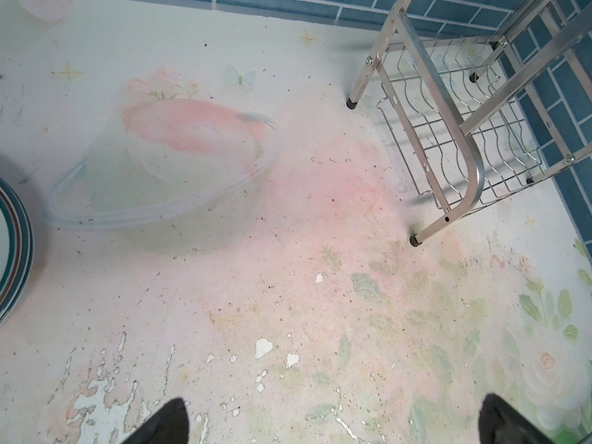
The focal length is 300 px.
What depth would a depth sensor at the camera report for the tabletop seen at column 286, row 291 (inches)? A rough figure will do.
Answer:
14 inches
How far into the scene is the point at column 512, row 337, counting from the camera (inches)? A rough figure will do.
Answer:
16 inches
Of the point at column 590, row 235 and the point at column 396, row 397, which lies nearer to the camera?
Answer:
the point at column 396, row 397
